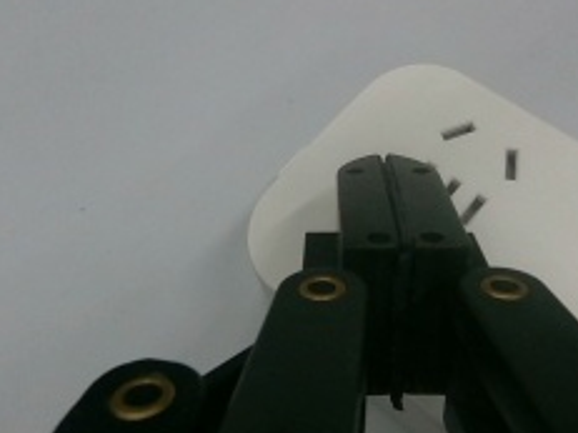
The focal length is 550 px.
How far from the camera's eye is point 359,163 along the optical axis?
11.4 cm

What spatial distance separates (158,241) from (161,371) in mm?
90

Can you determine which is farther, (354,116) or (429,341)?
(354,116)

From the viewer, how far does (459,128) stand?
12.0 centimetres

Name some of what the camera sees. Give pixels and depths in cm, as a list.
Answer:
- strip (569,216): 10.7 cm

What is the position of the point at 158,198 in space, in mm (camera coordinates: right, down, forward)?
(-36, -5, 158)

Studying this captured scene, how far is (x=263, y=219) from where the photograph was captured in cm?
11.7

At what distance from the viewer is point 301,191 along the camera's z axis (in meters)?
0.119

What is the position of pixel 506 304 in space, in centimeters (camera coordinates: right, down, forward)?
(2.9, 1.2, 6.9)

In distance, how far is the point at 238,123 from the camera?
16.6 cm

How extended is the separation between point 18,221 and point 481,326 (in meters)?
0.138

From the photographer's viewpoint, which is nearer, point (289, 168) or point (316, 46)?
point (289, 168)

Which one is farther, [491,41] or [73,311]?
[491,41]

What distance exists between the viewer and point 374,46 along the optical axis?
17.2cm

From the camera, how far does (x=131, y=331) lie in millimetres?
141

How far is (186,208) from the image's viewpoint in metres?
0.155

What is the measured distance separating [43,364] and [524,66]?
6.22 inches

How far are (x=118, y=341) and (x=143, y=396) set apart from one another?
82 mm
